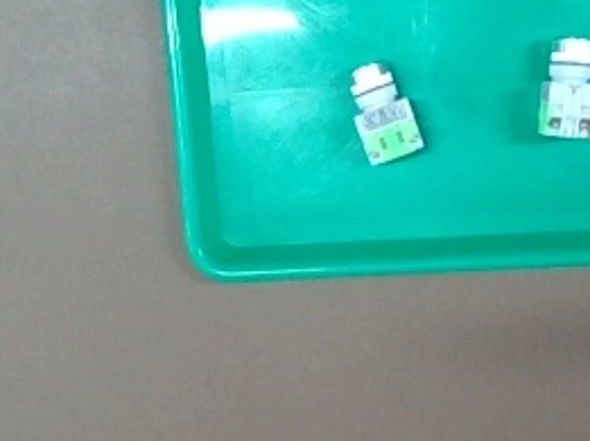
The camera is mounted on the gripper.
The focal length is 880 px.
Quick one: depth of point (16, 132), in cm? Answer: 63.0 cm.
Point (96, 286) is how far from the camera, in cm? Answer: 64.0 cm.
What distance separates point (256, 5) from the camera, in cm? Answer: 60.2 cm.
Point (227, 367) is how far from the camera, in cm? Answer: 63.9 cm.
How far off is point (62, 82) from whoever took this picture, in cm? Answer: 62.2 cm.
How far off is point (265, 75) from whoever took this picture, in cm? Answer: 60.8 cm.
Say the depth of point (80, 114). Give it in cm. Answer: 62.4 cm.
